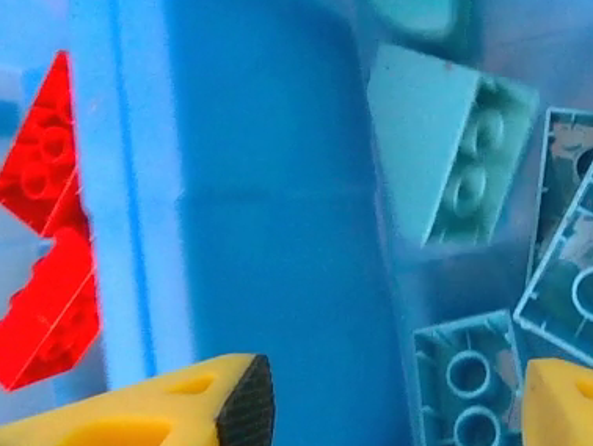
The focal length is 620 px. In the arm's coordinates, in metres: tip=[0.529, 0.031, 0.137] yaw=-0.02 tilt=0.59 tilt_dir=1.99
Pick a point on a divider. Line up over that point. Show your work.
Divider: at (123, 104)
Where the gripper would land: (488, 289)
Offset right in the image ≈ -0.056 m
Offset up in the image ≈ 0.046 m
Image right, in the arm's axes = (cos(yaw), sin(yaw)) = (cos(-0.02), sin(-0.02)) = (1.000, -0.020)
Image up, in the arm's axes = (-sin(yaw), cos(yaw)) = (0.020, 1.000)
Move = offset right * image right + offset up * image up = -0.056 * (1.000, -0.020) + 0.046 * (0.020, 1.000) = (-0.055, 0.047) m
Goal = tip + move = (0.529, 0.031) + (-0.055, 0.047) = (0.474, 0.078) m
Distance to move = sqrt((-0.055)^2 + 0.047^2) = 0.072 m
Lined up already (within 0.02 m)? 0.072 >= 0.02, so no
